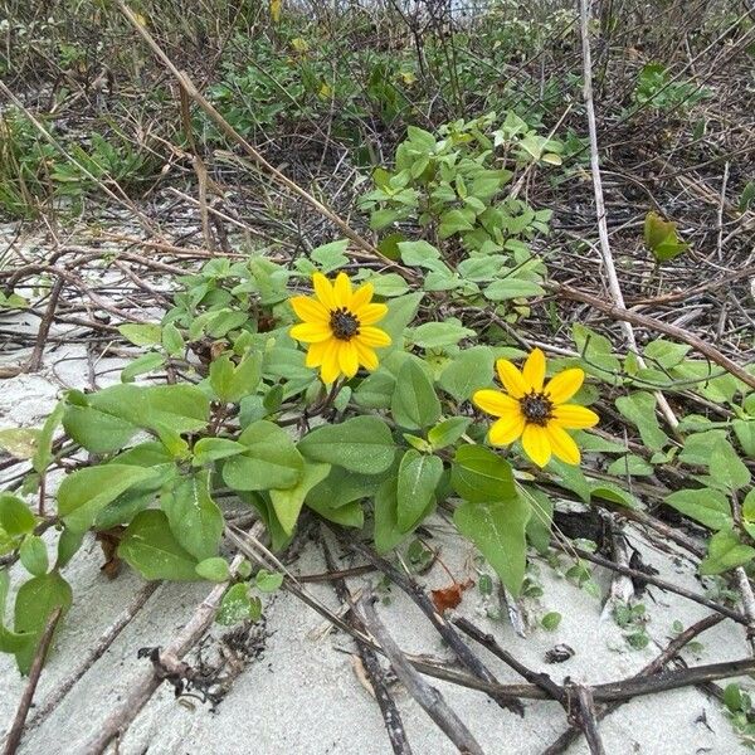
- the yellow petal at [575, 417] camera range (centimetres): 63.6
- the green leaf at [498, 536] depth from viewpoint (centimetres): 64.4
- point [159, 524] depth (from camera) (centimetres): 65.2
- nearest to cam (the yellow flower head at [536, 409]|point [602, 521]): yellow flower head at [536, 409]
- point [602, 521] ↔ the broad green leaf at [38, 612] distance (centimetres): 37.1
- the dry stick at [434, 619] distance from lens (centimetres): 66.0
